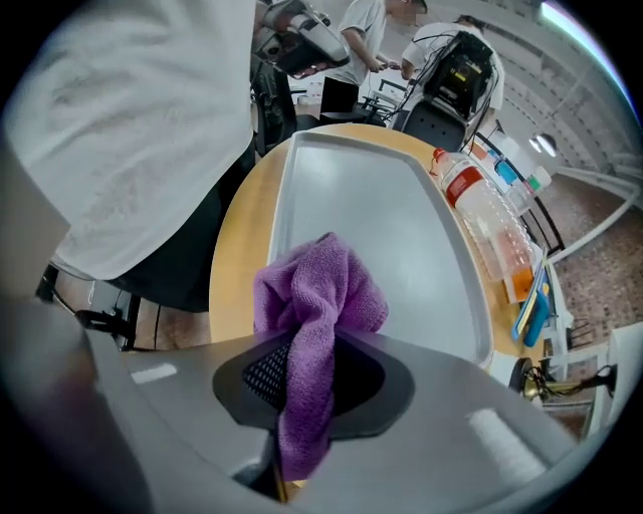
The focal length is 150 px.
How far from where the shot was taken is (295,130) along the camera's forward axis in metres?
0.58

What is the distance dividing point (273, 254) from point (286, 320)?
5.5 centimetres

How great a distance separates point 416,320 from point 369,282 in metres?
0.08

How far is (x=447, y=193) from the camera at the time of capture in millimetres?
260

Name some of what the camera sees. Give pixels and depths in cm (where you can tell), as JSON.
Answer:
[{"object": "cloth", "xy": [319, 292], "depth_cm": 10.3}, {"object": "tray", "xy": [372, 211], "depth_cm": 18.4}, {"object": "bottle", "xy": [487, 217]}]

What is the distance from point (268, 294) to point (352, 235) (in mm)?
104

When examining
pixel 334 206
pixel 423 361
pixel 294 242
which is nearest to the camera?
pixel 423 361

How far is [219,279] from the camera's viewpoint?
127 millimetres

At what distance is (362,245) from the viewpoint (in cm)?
15.9

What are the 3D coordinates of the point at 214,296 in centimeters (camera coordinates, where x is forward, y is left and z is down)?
(11.9, 9.7, 3.9)

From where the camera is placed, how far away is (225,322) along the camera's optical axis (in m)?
0.11

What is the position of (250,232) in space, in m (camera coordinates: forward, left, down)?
(0.153, 0.075, -0.023)

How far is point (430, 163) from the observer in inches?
13.84

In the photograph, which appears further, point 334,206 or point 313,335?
point 334,206

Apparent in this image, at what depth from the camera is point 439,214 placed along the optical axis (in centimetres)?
20.8

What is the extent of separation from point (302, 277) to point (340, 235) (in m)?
0.07

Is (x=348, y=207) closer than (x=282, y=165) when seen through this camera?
Yes

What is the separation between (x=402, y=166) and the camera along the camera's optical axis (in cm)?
26.0
